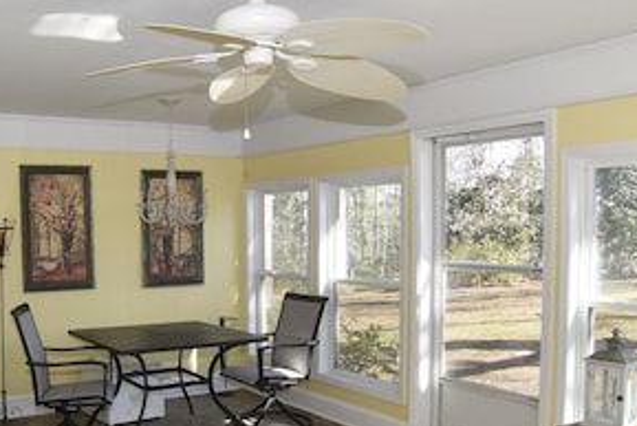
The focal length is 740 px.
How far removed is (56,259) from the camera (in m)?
5.93

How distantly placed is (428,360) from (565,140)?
1.74m

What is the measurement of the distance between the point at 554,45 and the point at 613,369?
1669mm

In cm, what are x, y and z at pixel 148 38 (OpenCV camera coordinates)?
(-83, -84, 358)

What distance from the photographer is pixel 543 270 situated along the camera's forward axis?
4.45m

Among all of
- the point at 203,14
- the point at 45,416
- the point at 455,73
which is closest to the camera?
the point at 203,14

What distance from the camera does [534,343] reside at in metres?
4.66

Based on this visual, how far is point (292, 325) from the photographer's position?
5.78 metres

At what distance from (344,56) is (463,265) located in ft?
8.82

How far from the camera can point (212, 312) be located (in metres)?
6.83

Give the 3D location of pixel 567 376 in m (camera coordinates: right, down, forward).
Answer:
(1.34, 0.91, 4.25)

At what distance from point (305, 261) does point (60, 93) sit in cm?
250

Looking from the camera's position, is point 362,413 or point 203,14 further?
point 362,413

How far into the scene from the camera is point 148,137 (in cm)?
643

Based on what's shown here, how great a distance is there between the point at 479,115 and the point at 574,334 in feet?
4.62

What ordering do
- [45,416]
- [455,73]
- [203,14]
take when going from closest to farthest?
[203,14] < [455,73] < [45,416]

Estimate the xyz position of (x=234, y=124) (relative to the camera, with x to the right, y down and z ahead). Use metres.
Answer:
(-0.76, -0.77, 6.57)

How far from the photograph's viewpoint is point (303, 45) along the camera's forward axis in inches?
98.7

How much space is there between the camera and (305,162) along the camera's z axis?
620cm

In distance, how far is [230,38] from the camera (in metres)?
2.42

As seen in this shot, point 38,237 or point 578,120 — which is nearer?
point 578,120

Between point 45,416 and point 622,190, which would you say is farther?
point 45,416

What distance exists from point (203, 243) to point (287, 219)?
83 centimetres
